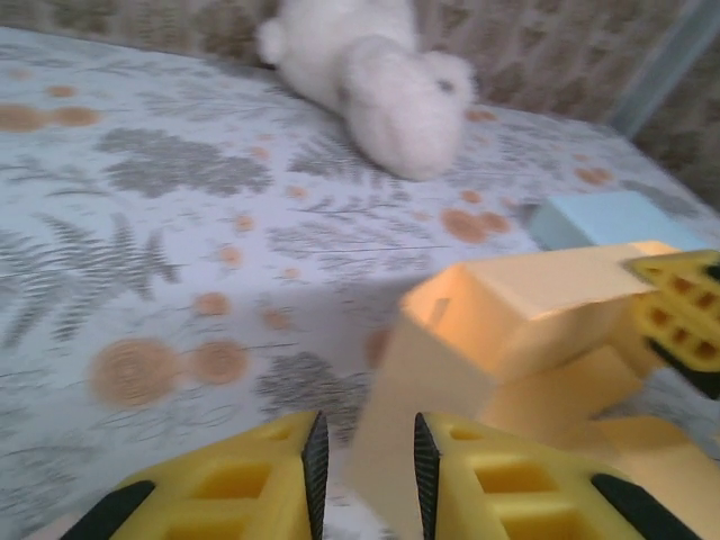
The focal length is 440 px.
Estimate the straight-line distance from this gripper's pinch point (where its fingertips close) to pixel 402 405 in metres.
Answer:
0.07

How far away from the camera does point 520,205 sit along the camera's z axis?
464 millimetres

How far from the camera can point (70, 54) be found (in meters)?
0.40

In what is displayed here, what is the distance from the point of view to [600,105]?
0.78 metres

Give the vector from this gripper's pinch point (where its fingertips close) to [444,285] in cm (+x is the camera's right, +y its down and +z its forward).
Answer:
(3.1, -2.9, 8.3)

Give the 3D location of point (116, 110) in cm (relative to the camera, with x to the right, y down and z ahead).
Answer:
(-20.7, -13.4, 36.3)

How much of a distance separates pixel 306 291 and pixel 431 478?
217 millimetres

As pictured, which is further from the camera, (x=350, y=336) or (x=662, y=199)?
(x=662, y=199)

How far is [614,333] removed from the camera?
317mm

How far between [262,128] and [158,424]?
11.58 inches

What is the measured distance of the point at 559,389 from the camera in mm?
296

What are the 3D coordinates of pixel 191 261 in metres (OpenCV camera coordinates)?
(-0.109, -0.006, 0.278)

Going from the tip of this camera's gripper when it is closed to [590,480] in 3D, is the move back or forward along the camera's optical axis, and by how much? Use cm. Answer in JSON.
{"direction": "back", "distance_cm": 3.2}

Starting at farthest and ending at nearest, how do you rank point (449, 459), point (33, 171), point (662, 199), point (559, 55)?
point (559, 55) > point (662, 199) > point (33, 171) > point (449, 459)

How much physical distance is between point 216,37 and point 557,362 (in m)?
0.49

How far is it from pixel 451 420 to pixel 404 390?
7.5cm

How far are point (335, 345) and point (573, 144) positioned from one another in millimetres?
555

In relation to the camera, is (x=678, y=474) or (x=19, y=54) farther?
(x=19, y=54)

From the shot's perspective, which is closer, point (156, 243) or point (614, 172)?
point (156, 243)

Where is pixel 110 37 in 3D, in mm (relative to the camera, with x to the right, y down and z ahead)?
(-272, -251, 466)

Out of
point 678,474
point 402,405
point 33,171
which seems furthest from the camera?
point 33,171

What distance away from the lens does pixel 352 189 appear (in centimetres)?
38.9

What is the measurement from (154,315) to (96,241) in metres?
0.07

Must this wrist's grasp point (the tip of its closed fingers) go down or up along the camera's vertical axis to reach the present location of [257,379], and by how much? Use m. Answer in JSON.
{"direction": "down", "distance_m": 0.024}

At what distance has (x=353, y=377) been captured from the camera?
255 millimetres

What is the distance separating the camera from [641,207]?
449 mm

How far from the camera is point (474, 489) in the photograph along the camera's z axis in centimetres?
6.0
